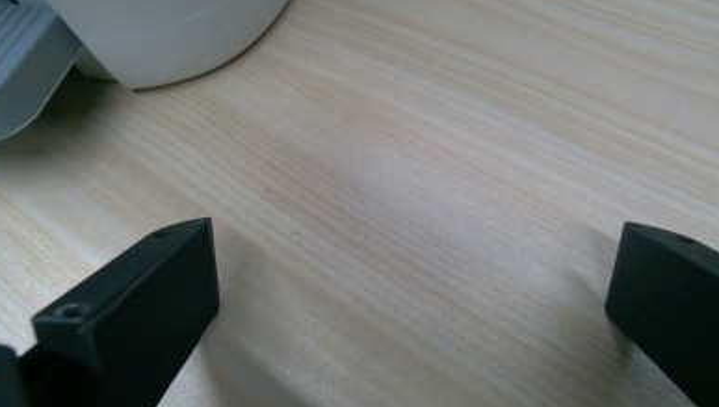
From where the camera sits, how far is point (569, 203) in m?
0.108

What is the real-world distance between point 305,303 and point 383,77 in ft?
0.244

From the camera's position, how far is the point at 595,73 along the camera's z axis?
128mm

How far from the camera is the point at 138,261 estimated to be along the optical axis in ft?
0.212

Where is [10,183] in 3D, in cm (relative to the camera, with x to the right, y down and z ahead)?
(-9.7, -0.6, 11.4)

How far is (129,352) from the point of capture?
0.187 ft

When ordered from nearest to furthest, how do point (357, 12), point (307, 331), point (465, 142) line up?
point (307, 331)
point (465, 142)
point (357, 12)

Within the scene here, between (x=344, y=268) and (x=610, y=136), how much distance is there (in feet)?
0.287

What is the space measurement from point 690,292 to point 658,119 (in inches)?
3.08

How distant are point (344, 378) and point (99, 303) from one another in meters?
0.054

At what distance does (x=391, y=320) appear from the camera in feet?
0.314

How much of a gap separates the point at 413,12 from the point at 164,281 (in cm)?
12.2

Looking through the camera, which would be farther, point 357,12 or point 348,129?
point 357,12

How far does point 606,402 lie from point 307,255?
0.076 m

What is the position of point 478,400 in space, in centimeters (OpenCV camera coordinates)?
(2.6, 4.3, 8.8)

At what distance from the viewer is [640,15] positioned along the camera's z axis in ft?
0.459

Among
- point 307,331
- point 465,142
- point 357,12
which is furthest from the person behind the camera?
point 357,12

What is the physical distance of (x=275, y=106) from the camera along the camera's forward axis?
124 millimetres

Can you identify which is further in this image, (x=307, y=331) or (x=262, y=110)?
(x=262, y=110)

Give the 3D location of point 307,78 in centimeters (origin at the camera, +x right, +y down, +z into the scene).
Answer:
(-1.6, -4.0, 12.9)

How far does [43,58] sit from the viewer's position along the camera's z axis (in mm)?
97

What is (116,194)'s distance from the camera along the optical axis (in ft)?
0.367

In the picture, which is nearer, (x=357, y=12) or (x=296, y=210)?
(x=296, y=210)
